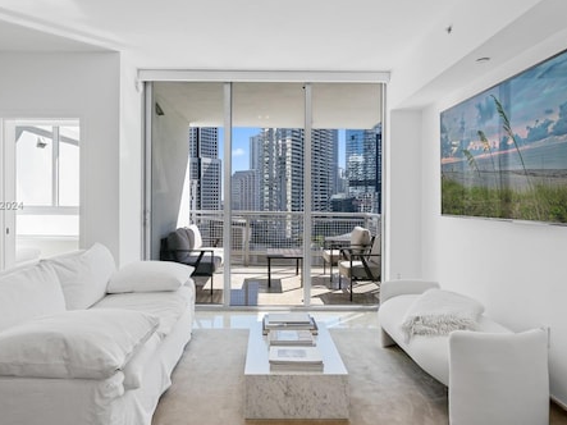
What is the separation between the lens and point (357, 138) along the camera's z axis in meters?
5.31

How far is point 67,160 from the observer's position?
610 cm

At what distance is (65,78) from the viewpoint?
4.34 meters

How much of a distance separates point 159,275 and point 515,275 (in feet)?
8.58

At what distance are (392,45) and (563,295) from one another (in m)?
2.55

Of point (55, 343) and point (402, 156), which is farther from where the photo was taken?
point (402, 156)

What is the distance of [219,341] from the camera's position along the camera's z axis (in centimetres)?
396

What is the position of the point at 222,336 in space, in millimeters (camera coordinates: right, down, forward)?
(-558, 1114, 4114)

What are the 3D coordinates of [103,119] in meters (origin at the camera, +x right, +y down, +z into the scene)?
(-1.76, -0.91, 4.37)

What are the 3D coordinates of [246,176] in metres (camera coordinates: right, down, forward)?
(-0.43, -0.42, 5.22)

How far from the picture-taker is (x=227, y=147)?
5159 mm

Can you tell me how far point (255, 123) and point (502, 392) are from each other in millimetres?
3747

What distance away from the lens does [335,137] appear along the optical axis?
5.28 meters

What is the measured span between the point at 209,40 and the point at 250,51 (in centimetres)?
46

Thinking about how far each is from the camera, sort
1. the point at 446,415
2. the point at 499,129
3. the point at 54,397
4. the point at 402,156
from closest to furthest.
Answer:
1. the point at 54,397
2. the point at 446,415
3. the point at 499,129
4. the point at 402,156

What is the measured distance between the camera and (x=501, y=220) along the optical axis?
3.24 m

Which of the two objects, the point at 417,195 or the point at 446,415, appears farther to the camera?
the point at 417,195

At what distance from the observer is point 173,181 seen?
208 inches

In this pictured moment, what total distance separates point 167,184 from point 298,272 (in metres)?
1.84

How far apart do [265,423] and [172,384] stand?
81cm

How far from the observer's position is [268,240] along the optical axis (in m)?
5.28

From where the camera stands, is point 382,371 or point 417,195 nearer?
point 382,371

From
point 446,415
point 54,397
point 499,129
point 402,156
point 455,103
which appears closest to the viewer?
point 54,397
